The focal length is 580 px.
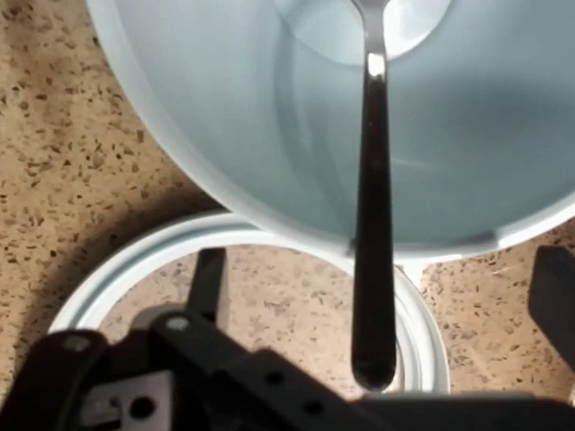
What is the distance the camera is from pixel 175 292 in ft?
0.838

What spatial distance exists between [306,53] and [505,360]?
0.590 ft

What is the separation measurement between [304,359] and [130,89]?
0.165 meters

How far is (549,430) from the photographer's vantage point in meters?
0.090

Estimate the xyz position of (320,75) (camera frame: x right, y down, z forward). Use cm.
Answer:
(1.3, -5.4, 22.5)

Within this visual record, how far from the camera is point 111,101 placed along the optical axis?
0.230m

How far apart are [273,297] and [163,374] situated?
15.3cm

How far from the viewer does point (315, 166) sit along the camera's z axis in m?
0.196

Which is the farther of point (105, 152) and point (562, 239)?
point (562, 239)

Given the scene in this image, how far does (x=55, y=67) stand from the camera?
224mm

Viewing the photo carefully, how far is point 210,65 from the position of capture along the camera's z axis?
18.7cm

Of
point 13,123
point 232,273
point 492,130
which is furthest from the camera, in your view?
point 232,273

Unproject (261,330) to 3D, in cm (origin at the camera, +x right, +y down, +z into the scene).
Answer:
(-1.2, 5.3, 26.6)

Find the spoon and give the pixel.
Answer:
(374, 157)

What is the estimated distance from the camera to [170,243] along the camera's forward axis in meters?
0.241

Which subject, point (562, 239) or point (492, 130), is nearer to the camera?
point (492, 130)

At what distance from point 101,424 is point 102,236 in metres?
0.145

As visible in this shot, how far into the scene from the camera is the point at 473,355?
0.285 metres
